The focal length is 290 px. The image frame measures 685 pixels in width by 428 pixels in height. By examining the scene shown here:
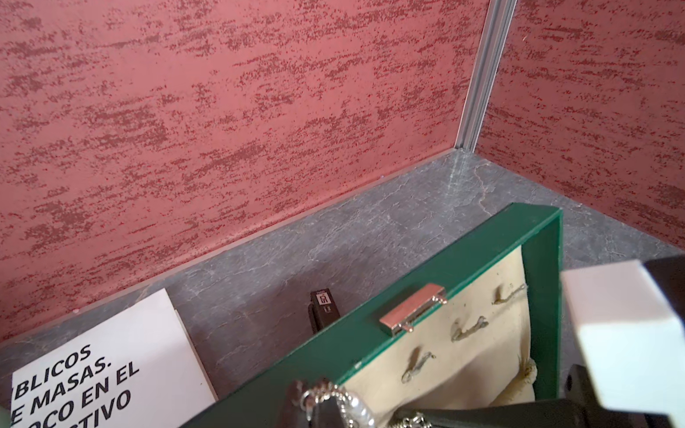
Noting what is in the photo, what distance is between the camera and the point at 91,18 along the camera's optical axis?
26.5cm

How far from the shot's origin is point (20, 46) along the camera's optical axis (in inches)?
9.57

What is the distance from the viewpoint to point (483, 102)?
0.69 meters

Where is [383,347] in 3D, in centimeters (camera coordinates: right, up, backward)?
(1.6, -5.1, -12.2)

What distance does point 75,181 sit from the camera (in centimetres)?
31.4

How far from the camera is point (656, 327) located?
0.265 feet

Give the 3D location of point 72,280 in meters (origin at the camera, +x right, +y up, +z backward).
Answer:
(-0.369, -0.085, -0.360)

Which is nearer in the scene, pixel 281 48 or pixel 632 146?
pixel 281 48

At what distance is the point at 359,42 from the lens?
46.3 centimetres

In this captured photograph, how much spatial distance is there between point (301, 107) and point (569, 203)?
18.69 inches

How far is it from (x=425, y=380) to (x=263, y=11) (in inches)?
15.65

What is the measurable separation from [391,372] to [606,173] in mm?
612

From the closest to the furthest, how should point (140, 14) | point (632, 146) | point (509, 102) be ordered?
point (140, 14) < point (632, 146) < point (509, 102)

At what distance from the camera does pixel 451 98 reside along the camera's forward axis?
26.19 inches

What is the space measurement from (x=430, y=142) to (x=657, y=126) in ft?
1.10

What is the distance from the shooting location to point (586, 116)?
0.56 m

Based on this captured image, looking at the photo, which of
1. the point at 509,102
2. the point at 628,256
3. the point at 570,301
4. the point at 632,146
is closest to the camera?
the point at 570,301

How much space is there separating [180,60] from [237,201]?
7.84 inches

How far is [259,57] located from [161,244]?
0.944 ft

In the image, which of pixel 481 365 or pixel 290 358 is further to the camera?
pixel 481 365

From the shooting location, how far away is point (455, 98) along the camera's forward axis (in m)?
0.67

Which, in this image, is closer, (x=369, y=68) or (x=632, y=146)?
(x=369, y=68)

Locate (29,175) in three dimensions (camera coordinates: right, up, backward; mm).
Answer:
(-341, 40, -285)
